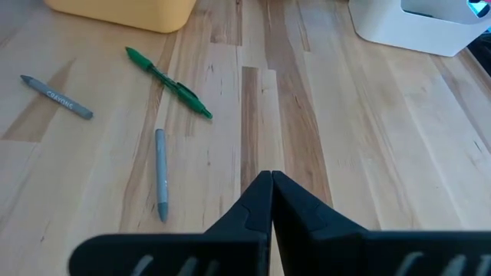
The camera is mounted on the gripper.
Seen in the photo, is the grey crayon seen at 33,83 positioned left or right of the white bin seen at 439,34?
Left
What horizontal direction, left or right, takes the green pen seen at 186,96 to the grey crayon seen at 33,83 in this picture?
Left
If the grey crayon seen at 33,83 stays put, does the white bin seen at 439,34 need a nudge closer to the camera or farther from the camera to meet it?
Closer
